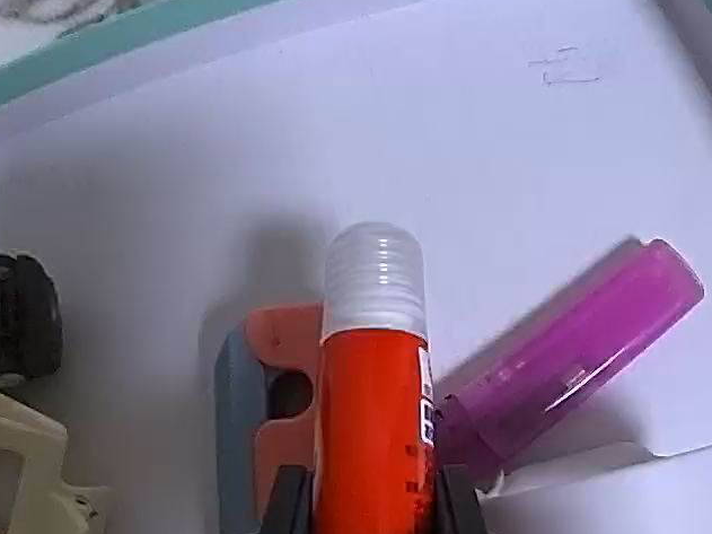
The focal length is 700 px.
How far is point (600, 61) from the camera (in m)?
0.191
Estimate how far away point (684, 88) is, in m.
0.185
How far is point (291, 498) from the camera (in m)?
0.107
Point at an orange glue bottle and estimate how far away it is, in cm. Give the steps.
Position in the image: (372, 457)
Endpoints: (317, 433), (432, 433)
Span in the image = 432 − 317 = 115 px
Real span ≈ 1.9 cm
Depth = focal length × real span ÷ span in the image = 700 × 1.9 ÷ 115 = 11.6 cm
